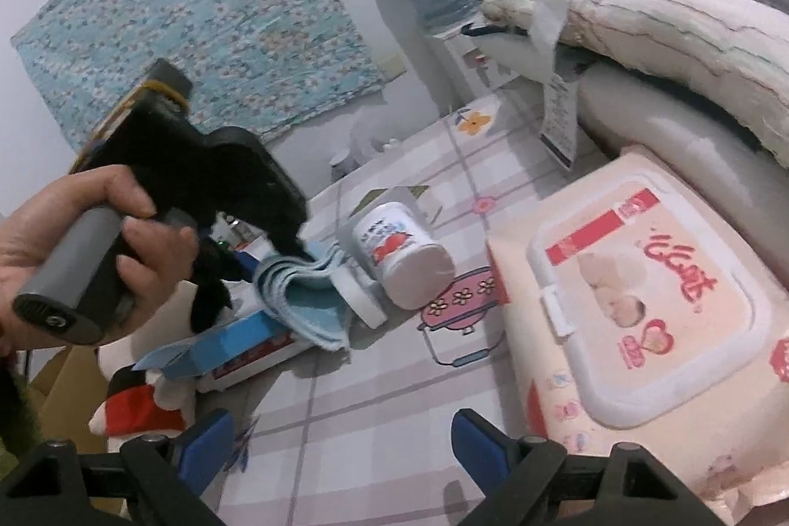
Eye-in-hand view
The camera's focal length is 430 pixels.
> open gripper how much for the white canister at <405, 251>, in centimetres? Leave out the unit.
4.2
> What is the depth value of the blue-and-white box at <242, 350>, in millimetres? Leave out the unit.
302
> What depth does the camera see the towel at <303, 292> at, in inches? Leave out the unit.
11.5
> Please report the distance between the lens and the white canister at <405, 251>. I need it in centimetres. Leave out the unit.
25.5
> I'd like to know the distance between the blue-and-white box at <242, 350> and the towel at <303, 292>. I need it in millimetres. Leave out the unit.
61
